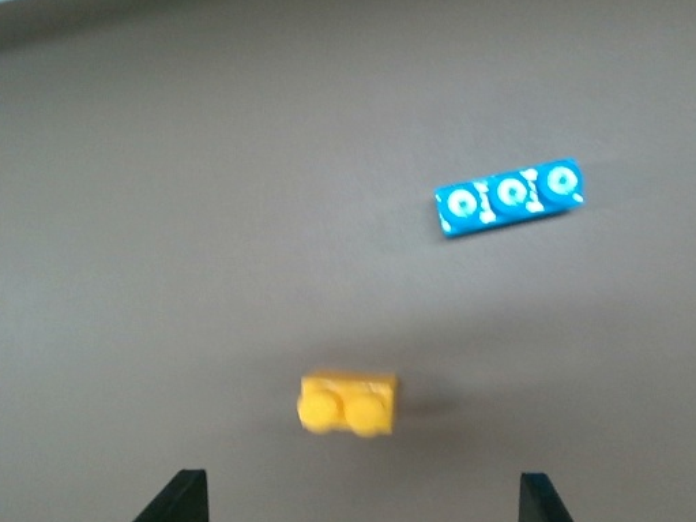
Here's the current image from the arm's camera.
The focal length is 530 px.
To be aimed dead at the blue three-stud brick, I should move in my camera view up.
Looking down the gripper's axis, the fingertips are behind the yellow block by 18.6 cm.
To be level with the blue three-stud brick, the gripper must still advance 18.1 cm.
